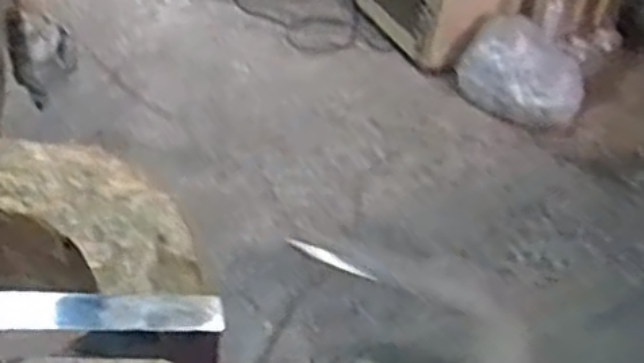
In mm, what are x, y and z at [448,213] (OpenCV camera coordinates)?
(234, 60, 1667)

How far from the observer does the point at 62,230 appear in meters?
1.011

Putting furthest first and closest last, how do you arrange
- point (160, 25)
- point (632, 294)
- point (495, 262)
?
1. point (160, 25)
2. point (495, 262)
3. point (632, 294)

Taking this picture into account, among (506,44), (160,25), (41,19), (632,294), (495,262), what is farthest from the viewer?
(160,25)

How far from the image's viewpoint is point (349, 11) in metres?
2.182

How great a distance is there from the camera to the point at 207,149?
1.746 meters

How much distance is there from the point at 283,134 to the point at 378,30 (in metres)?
0.441

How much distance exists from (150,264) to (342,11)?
130.9 centimetres

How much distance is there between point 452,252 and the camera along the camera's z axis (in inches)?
63.20

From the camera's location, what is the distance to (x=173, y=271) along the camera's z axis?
3.286 ft

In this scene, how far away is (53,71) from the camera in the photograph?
112.7 cm

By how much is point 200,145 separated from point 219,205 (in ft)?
0.554

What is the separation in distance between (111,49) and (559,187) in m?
1.021

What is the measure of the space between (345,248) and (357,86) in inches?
38.45

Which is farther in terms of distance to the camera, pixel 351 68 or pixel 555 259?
pixel 351 68

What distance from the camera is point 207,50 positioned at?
2.007 metres

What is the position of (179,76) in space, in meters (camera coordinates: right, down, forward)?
(-0.310, -0.228, 1.875)

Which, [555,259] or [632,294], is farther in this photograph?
[555,259]

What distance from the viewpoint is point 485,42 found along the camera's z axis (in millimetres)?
1870

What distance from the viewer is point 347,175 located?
172.2cm

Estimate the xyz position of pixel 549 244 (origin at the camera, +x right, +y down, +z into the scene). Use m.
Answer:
(0.409, 0.114, 1.630)

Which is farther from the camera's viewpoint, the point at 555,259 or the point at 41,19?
the point at 555,259

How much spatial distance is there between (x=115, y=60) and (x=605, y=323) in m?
1.165
